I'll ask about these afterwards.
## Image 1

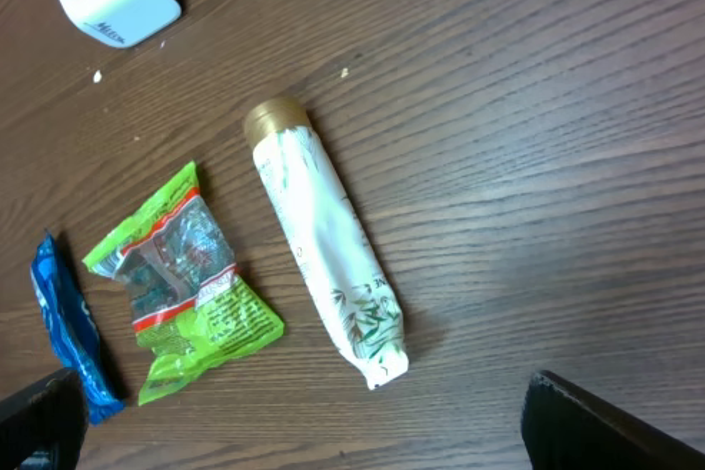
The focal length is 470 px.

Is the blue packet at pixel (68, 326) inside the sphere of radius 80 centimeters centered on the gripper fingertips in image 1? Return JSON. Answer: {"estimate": true}
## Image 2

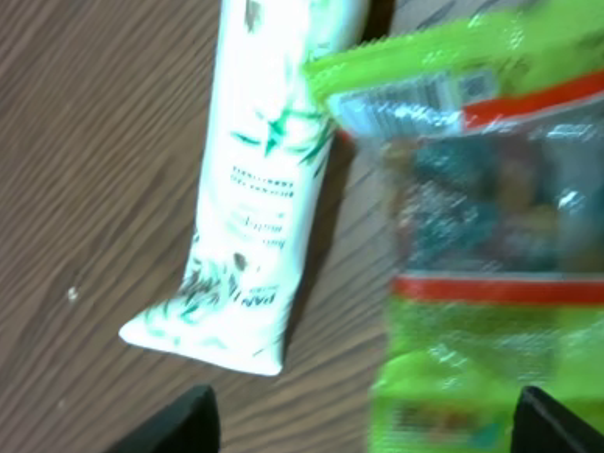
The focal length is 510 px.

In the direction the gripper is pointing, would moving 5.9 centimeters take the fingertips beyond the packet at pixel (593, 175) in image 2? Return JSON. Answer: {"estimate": false}
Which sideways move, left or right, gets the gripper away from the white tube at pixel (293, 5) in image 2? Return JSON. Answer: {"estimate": "right"}
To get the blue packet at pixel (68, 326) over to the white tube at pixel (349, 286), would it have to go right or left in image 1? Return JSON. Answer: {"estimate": "right"}
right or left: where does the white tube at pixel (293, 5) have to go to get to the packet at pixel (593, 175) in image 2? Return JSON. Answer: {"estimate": "right"}
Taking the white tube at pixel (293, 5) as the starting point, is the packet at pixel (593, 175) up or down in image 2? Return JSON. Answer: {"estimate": "down"}
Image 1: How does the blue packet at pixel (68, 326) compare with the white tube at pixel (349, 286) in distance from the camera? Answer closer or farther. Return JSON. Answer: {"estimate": "farther"}
